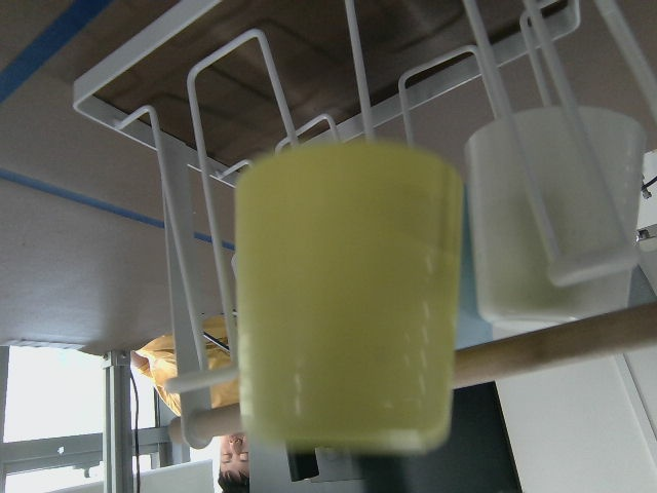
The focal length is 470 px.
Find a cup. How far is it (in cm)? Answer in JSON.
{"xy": [350, 226], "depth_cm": 11.7}
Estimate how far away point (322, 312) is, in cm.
11.6
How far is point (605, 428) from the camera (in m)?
2.007
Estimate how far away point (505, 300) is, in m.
0.182
